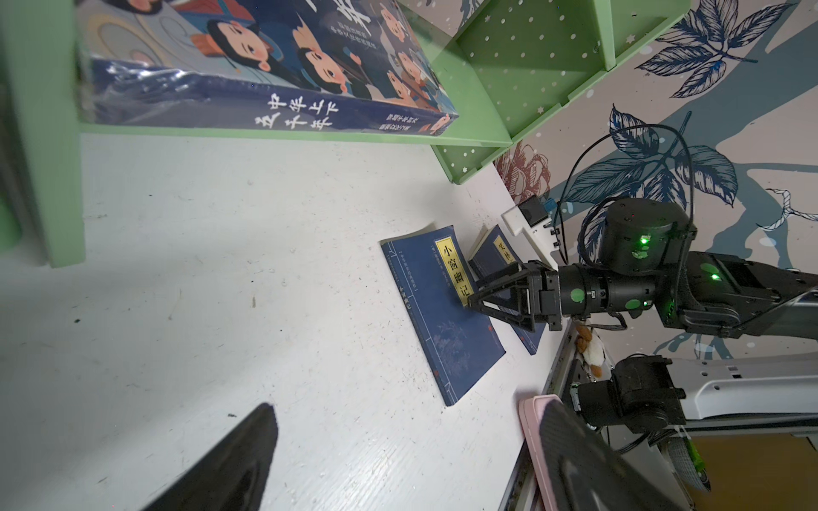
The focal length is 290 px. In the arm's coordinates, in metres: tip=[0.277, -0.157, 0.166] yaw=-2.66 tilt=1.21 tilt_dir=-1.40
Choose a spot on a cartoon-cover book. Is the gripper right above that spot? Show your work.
Cartoon-cover book: pixel (262, 64)
Spot straight below the gripper: (252, 446)
Error right in the image ≈ -0.079 m, after correcting for the viewing angle (in raw pixels, the point is right of the landing spot)
Error up in the image ≈ 0.115 m
Image right, in the arm's axes = (cos(yaw), sin(yaw)) = (cos(-2.66), sin(-2.66)) = (-0.886, -0.463)
Image up, in the arm's axes = (-sin(yaw), cos(yaw)) = (0.463, -0.886)
Move = error right * image right + error up * image up = -0.079 * (-0.886, -0.463) + 0.115 * (0.463, -0.886) = (0.123, -0.065) m
Target = tip + move = (0.277, -0.157) + (0.123, -0.065) = (0.400, -0.222) m
Length of the move = sqrt(0.123^2 + (-0.065)^2) = 0.139 m
Lined up (within 0.02 m)? 0.139 >= 0.02, so no
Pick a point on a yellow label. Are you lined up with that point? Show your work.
Yellow label: pixel (444, 243)
Spot straight below the gripper: (252, 446)
Error right in the image ≈ 0.192 m
Error up in the image ≈ 0.239 m
Image right, in the arm's axes = (cos(yaw), sin(yaw)) = (cos(-2.66), sin(-2.66)) = (-0.886, -0.463)
Image up, in the arm's axes = (-sin(yaw), cos(yaw)) = (0.463, -0.886)
Move = error right * image right + error up * image up = 0.192 * (-0.886, -0.463) + 0.239 * (0.463, -0.886) = (-0.059, -0.301) m
Target = tip + move = (0.277, -0.157) + (-0.059, -0.301) = (0.218, -0.458) m
Length of the move = sqrt((-0.059)^2 + (-0.301)^2) = 0.307 m
Lined up (within 0.02 m)? 0.307 >= 0.02, so no
